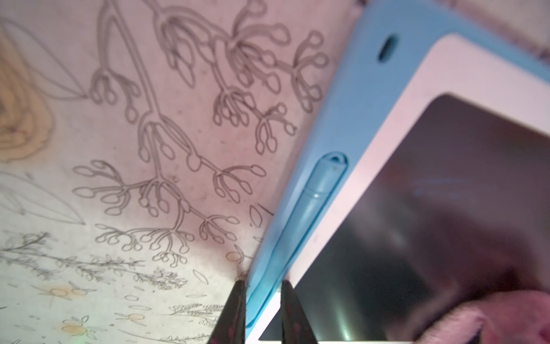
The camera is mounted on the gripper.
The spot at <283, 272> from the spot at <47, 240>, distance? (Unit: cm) 9.4 cm
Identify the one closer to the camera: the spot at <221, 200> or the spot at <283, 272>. The spot at <221, 200>
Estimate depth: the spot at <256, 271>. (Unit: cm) 9.0 cm
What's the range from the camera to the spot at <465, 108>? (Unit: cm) 5.1 cm
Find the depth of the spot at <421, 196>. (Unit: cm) 6.6 cm
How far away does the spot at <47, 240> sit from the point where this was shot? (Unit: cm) 7.2 cm
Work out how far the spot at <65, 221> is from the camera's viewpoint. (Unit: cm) 6.7 cm
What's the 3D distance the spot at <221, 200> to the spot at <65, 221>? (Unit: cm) 5.5 cm
